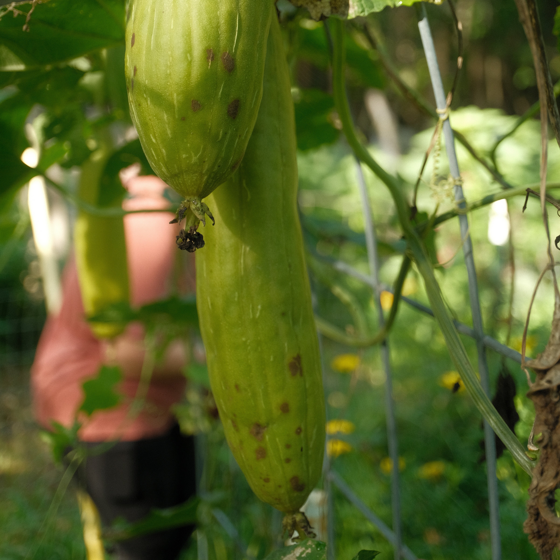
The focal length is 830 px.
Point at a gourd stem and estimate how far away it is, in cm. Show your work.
Location: (422, 260)
Opposite edges: (331, 25), (529, 472)
Size in pixels = √((529 - 331)² + (472 - 25)²) = 489 px
Real size ≈ 34.4 cm
Distance from the camera = focal length × real size / size in pixels = 830 × 34.4 / 489 = 58.4 cm
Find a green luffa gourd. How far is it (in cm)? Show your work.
Location: (263, 308)
Opposite edges: (271, 504), (275, 18)
Size in pixels = √((275 - 271)² + (504 - 18)²) = 486 px
Real size ≈ 32.3 cm
Distance from the camera = focal length × real size / size in pixels = 830 × 32.3 / 486 = 55.2 cm
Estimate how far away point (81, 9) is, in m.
0.62
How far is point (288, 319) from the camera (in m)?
0.56
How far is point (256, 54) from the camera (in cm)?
48.4
